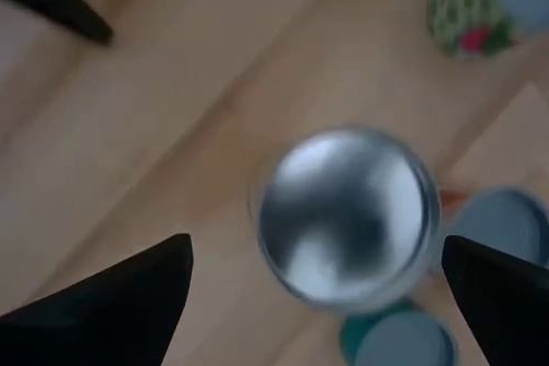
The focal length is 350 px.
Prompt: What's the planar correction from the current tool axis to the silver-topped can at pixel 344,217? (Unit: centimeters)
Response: 0.9 centimetres to the right and 0.3 centimetres up should do it.

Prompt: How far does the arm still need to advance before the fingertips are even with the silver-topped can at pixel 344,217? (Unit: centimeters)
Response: Approx. 2.0 centimetres.

